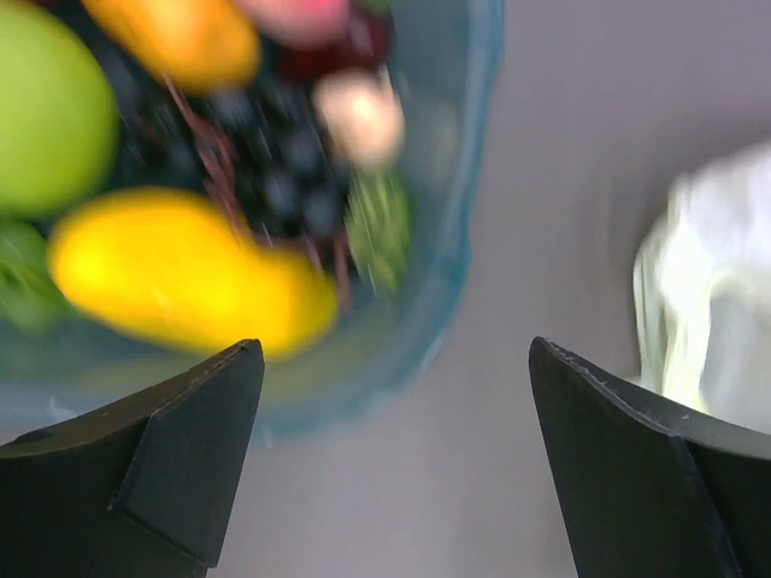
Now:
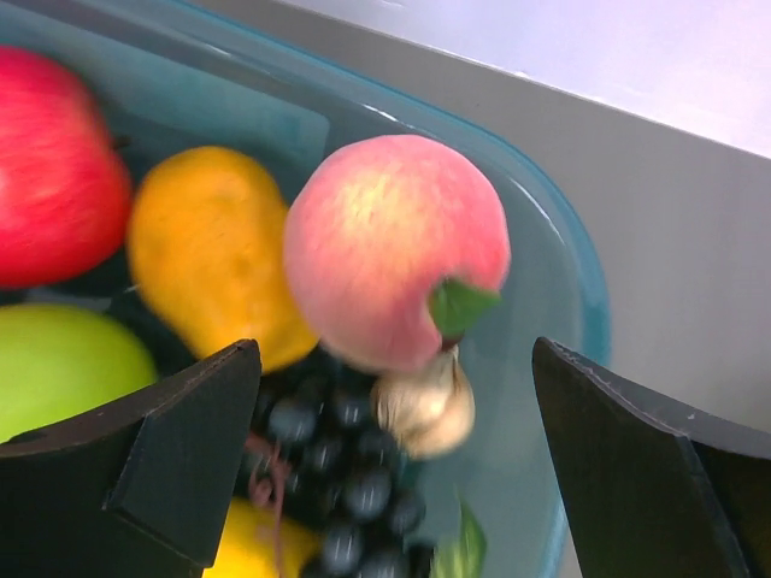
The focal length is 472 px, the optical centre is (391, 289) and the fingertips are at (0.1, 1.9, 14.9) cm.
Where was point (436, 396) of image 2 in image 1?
[369, 102]
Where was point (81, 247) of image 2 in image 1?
out of view
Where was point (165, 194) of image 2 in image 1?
out of view
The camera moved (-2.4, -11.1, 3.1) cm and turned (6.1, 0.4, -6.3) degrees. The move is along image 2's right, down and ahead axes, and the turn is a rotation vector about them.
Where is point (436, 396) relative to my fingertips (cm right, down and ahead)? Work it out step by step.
In image 1: (369, 102)
Lens distortion: small
With the camera's turn undone = (369, 102) rotated by (-6.1, -0.4, 6.3) degrees = (384, 156)
Disparity in y = 156 - 396 = -240 px
Pixels from centre = 156 - 289 = -133 px
Depth = (focal length · move down - pixels from centre · move ahead) / disparity = (472 · (-11.1) - (-133) · 3.1) / (-240) = (-5239.2 - (-412.3)) / (-240) = -4826.9 / (-240) = 20.1 cm
Right of the camera = (x - centre x) · depth / focal length = (436 - 391) · 20.1 / 472 = 1.9 cm
Down from the camera = (y - centre y) · depth / focal length = (396 - 289) · 20.1 / 472 = 4.6 cm
Offset = (right, down, depth) - fingertips = (1.9, 4.6, 20.1) - (0.1, 1.9, 14.9) = (1.8, 2.7, 5.2) cm
Would the fingertips close on that exact spot? no
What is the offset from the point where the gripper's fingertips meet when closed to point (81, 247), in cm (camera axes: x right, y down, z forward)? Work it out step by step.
In image 1: out of view, so can't triangulate
Estimated depth ≈ 15.7 cm
Right of the camera ≈ -10.5 cm
Down from the camera ≈ -1.4 cm
Offset = (right, down, depth) - fingertips = (-10.5, -1.4, 15.7) - (0.1, 1.9, 14.9) = (-10.6, -3.3, 0.8) cm
Would the fingertips close on that exact spot? no
